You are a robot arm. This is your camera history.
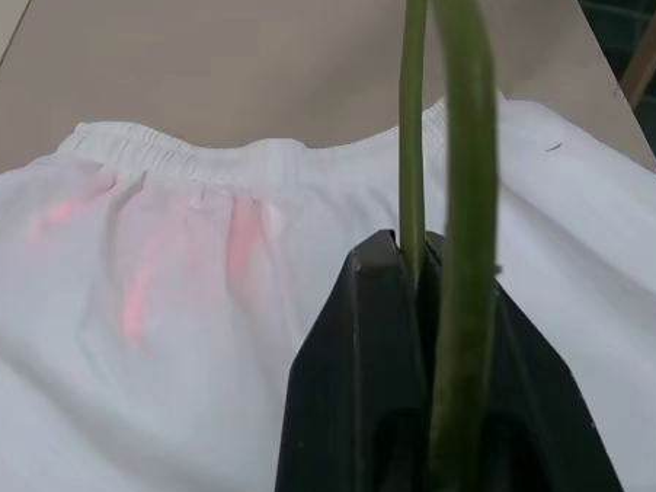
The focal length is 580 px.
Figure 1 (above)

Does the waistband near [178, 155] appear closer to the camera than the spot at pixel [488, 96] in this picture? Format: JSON {"answer": false}
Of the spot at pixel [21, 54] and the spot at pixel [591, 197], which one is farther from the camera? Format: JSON {"answer": "spot at pixel [21, 54]"}
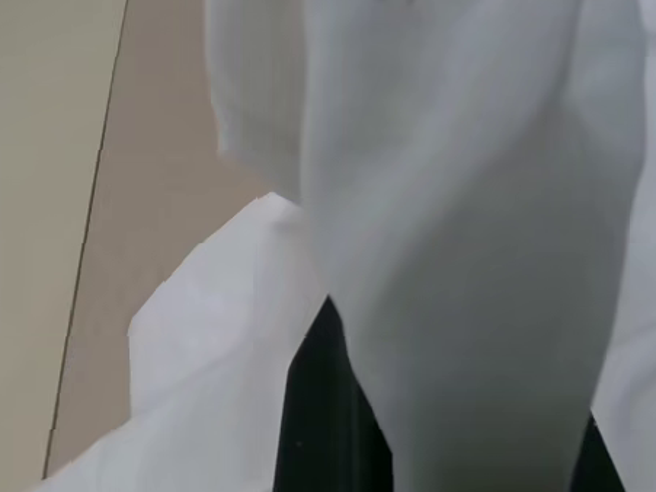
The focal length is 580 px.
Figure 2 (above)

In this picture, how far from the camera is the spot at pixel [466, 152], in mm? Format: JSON {"answer_mm": 61}
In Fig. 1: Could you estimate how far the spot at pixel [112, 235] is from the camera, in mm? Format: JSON {"answer_mm": 283}
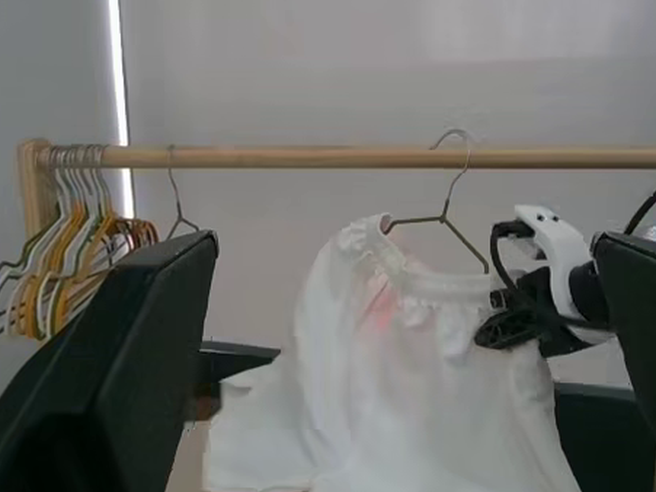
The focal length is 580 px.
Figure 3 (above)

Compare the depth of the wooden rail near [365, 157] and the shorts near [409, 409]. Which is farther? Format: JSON {"answer": "wooden rail"}
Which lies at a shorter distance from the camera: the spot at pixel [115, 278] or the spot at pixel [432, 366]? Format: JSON {"answer": "spot at pixel [115, 278]"}
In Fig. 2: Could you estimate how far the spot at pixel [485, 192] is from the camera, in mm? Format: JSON {"answer_mm": 62}
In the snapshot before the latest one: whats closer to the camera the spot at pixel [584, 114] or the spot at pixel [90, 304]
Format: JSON {"answer": "spot at pixel [584, 114]"}
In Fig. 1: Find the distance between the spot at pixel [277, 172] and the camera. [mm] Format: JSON {"answer_mm": 299}
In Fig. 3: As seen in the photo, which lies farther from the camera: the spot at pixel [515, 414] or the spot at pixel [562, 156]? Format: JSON {"answer": "spot at pixel [562, 156]"}
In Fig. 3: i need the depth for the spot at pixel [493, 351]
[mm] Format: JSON {"answer_mm": 522}
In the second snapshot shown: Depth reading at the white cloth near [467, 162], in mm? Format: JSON {"answer_mm": 61}
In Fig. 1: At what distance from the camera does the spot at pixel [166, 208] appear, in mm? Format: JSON {"answer_mm": 291}
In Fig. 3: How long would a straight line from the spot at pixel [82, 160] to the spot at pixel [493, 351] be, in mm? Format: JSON {"answer_mm": 556}
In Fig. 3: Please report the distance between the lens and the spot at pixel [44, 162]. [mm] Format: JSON {"answer_mm": 751}
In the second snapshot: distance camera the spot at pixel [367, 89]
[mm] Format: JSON {"answer_mm": 67}
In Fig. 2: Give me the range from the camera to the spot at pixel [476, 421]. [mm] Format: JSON {"answer_mm": 70}
